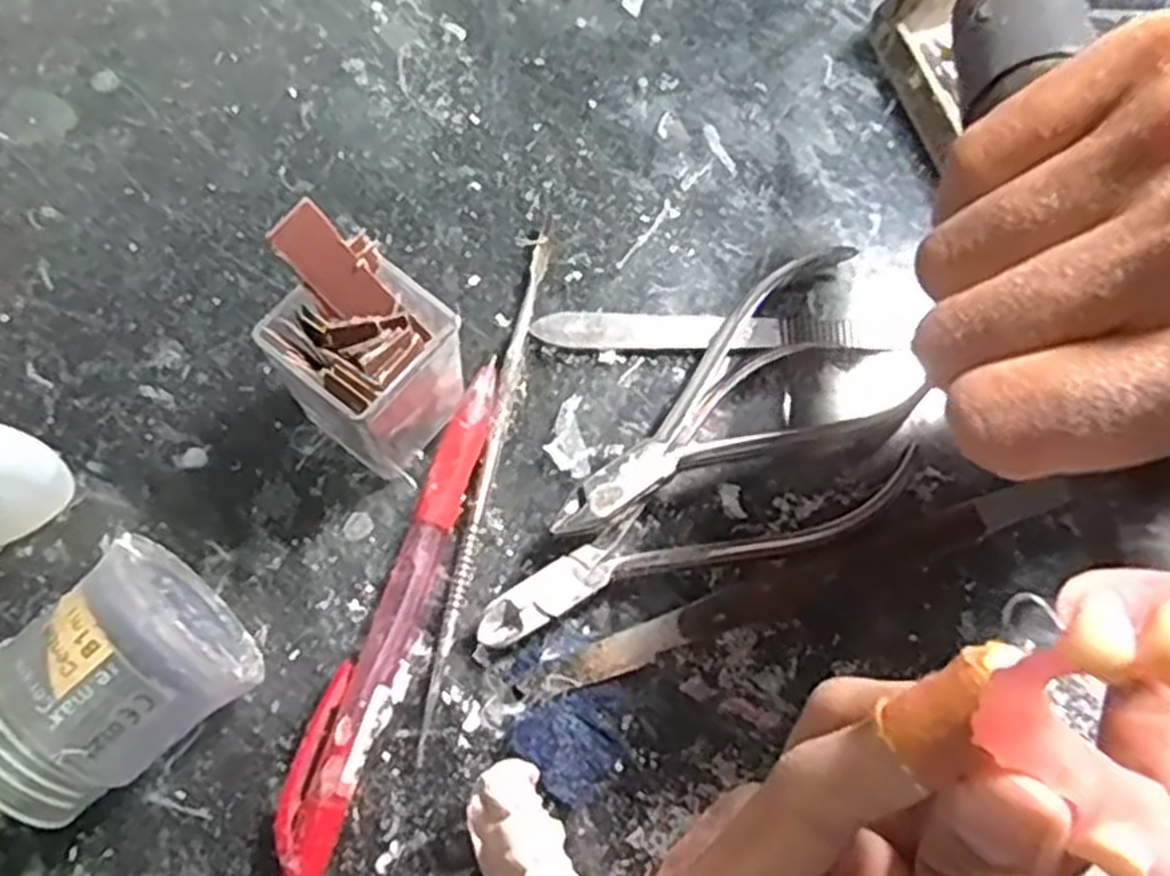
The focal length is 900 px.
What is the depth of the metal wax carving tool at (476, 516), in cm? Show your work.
Opposite edges: (549, 219), (417, 754)
Actual size parallel to the image plane ≈ 14.8 cm
Apparent size = √((549 - 417)² + (754 - 219)²) = 551 px
Distance from the camera = focal length · actual size / apparent size = 900 · 14.8 / 551 = 24.2 cm
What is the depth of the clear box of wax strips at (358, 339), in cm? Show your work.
Opposite edges: (267, 233), (459, 403)
Actual size parallel to the image plane ≈ 6.2 cm
Apparent size = √((459 - 267)² + (403 - 233)²) = 256 px
Distance from the camera = focal length · actual size / apparent size = 900 · 6.2 / 256 = 21.8 cm
